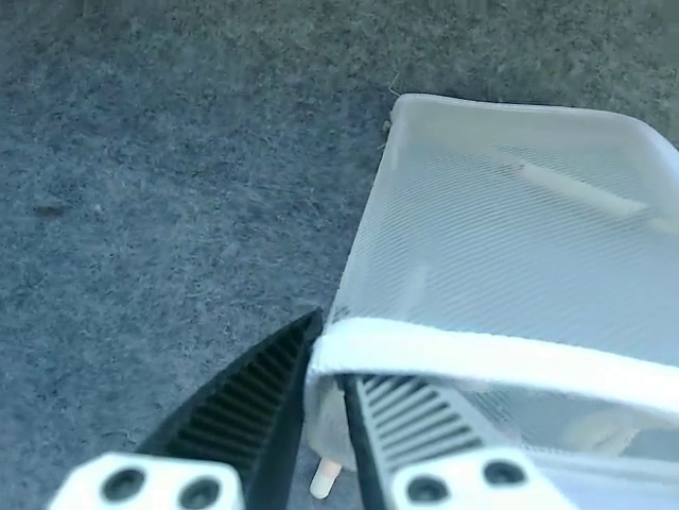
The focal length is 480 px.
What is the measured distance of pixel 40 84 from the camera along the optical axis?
0.951 feet

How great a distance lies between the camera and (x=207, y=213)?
282mm

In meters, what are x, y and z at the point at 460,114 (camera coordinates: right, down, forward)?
(0.070, -0.081, 0.276)

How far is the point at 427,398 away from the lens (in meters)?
0.09

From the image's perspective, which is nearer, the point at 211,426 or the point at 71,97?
the point at 211,426

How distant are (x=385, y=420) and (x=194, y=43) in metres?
0.27

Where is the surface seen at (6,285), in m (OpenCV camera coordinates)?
(-0.196, 0.017, 0.283)

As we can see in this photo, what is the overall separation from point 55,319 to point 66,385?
0.04 metres

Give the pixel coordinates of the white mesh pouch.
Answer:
[509, 267]

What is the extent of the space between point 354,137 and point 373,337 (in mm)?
194

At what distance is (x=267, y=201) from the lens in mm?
282

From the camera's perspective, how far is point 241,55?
28.8cm

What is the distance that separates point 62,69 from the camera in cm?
29.0

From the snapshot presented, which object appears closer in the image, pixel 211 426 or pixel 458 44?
pixel 211 426

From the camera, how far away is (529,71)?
28.2 cm

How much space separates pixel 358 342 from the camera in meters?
0.11

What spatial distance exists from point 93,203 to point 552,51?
0.935 feet
